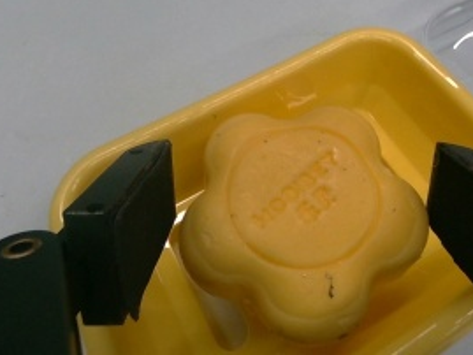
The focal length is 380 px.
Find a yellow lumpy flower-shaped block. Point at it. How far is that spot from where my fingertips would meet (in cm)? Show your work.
Where the fingertips would meet: pixel (296, 169), depth ≈ 11.4 cm
Yellow lumpy flower-shaped block: pixel (303, 225), depth ≈ 9.1 cm
Ahead = object depth - fingertip depth = 9.1 - 11.4 = -2.3 cm
Right of the fingertips ≈ 0.0 cm
Down from the fingertips ≈ 1.2 cm
Straight-line distance = √(ahead² + right² + down²) = √((-2.3)² + 0.0² + 1.2²) = 2.6 cm
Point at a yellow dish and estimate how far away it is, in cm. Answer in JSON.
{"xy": [368, 71], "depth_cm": 14.0}
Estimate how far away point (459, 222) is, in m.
0.084
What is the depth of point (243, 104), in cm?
12.3
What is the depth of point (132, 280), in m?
0.071
